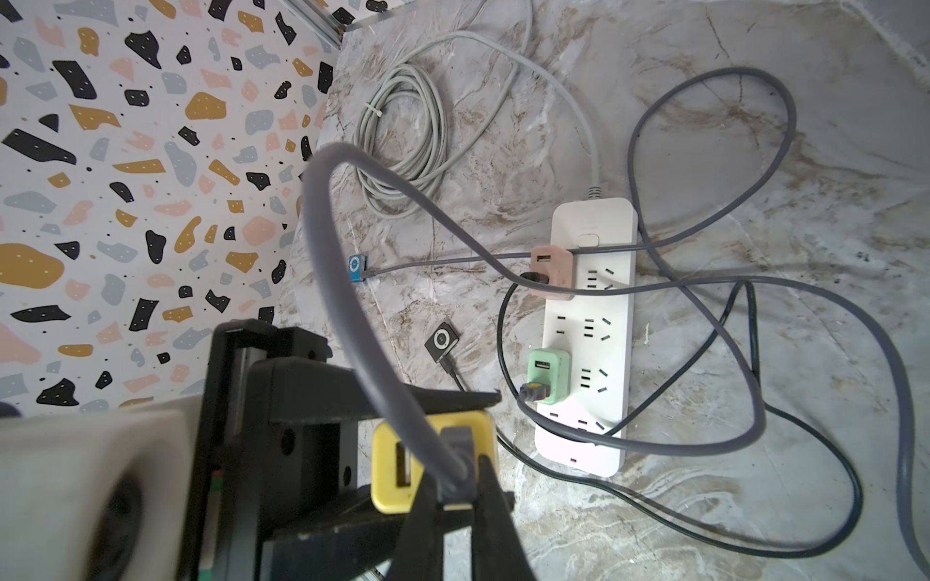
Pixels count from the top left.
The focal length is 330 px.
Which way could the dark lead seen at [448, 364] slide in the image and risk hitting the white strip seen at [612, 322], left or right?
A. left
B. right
B
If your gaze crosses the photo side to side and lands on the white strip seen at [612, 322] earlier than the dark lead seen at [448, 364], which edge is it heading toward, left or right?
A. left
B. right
A
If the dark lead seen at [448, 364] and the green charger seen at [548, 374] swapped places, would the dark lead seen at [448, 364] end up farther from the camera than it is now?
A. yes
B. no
B
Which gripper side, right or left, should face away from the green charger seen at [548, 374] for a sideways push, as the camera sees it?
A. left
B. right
A
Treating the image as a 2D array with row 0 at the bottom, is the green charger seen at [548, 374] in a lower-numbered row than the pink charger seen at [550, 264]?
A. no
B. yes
B
